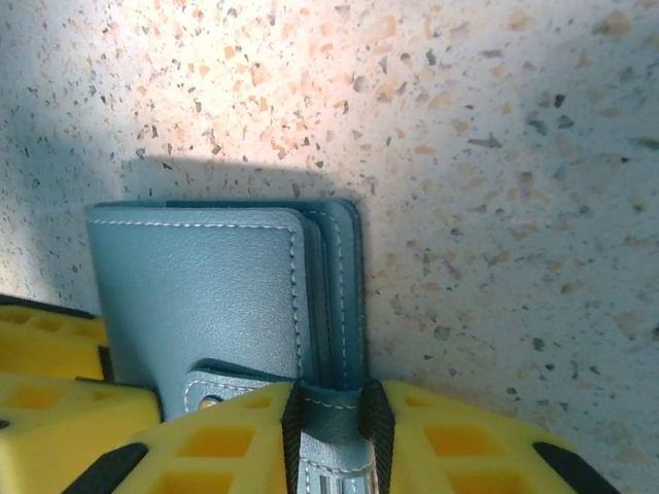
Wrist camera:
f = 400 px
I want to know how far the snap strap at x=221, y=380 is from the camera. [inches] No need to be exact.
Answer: 4
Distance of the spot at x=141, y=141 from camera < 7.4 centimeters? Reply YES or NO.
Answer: NO
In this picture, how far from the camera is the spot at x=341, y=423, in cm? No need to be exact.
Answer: 9
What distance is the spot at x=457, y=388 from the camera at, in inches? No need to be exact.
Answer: 3
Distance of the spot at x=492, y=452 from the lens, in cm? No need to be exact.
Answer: 6
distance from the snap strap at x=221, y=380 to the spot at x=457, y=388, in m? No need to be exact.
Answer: 0.06
